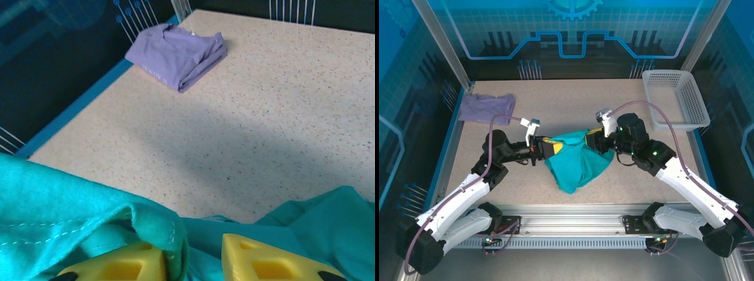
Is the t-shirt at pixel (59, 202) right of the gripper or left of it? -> left
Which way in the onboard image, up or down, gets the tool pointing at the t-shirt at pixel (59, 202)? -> up
